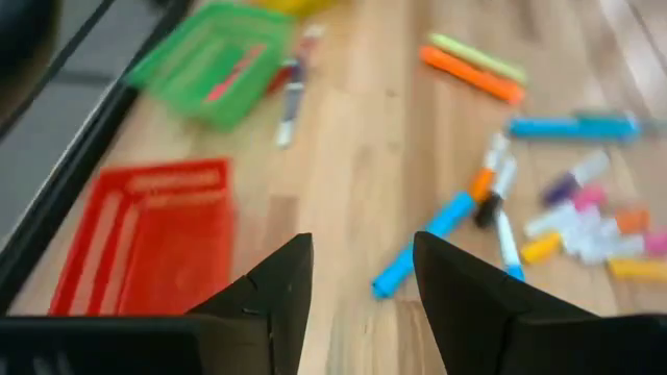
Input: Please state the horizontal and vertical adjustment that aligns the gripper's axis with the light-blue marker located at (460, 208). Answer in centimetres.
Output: In the gripper's frame, pointing the fingers straight at the light-blue marker located at (460, 208) calls for a shift of 9.8 cm to the right and 6.0 cm down.
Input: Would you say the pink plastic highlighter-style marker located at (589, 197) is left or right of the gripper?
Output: Going by the photo, right.
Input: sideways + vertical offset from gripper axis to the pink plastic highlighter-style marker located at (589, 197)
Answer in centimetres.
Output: Go 21.8 cm to the right and 5.3 cm down.
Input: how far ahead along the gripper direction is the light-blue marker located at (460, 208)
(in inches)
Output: 6.9 in or so.
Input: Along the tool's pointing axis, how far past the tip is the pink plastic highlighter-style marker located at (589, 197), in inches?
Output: Close to 7.3 in.
